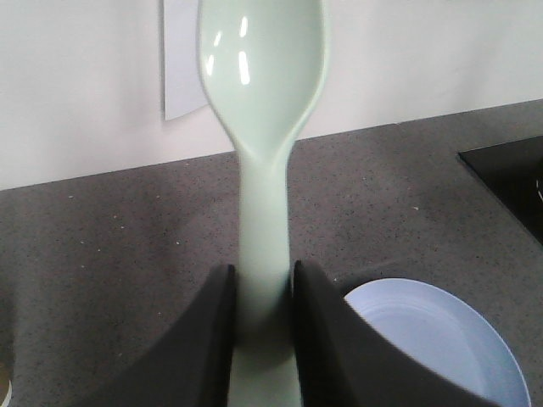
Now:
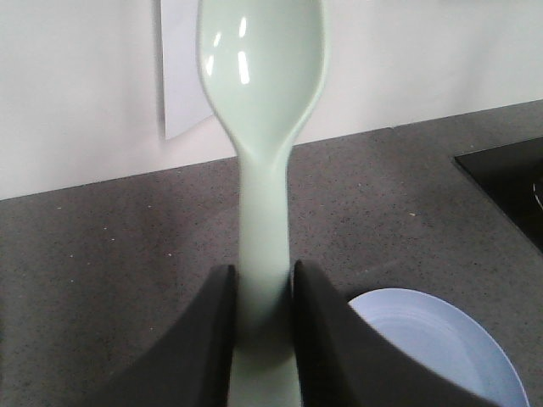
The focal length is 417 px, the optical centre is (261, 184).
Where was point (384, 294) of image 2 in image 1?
[387, 284]
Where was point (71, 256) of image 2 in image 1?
[82, 243]
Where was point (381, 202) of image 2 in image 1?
[385, 196]
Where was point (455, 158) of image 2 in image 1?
[459, 154]
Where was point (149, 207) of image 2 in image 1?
[158, 197]
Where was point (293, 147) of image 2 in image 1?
[298, 142]
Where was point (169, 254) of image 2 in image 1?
[177, 243]
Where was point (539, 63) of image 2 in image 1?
out of view
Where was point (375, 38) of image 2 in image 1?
[381, 34]
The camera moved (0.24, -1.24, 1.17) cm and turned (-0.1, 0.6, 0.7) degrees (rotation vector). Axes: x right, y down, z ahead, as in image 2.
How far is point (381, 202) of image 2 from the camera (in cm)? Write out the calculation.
In image 1: (385, 196)
Lens distortion: small
Corrected for the turn = (385, 196) rotated by (0.1, -0.6, -0.7) degrees = (380, 194)
Parallax in y = 194 − 202 = -8 px, too small to triangulate
Depth ≈ 63.8 cm
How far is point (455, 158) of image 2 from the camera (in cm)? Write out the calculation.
In image 1: (459, 154)
Lens distortion: small
Corrected for the turn = (459, 154) rotated by (0.1, -0.6, -0.7) degrees = (453, 151)
Parallax in y = 151 − 158 = -7 px, too small to triangulate
Depth ≈ 72.2 cm
